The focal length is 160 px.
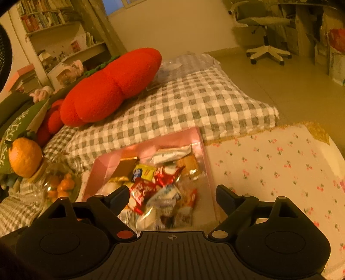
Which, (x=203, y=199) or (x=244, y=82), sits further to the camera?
(x=244, y=82)

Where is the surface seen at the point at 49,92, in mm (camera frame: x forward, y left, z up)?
(835, 868, 392)

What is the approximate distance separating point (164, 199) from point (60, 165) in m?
0.33

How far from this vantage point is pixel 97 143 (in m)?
0.39

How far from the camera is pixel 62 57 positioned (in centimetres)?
126.0

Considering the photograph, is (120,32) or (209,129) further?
(120,32)

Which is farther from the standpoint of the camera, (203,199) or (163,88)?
(163,88)

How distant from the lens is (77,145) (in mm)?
406

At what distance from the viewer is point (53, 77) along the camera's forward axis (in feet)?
3.44

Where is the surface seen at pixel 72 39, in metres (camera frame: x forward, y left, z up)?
(1.449, 1.325, 1.446)

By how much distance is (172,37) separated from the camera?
1714 millimetres

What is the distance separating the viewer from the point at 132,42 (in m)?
1.76

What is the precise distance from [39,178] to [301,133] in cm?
60.9

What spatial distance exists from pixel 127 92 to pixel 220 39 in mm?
1949

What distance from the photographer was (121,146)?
1.228 feet

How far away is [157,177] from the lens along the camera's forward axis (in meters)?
0.27

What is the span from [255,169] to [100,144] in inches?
14.30
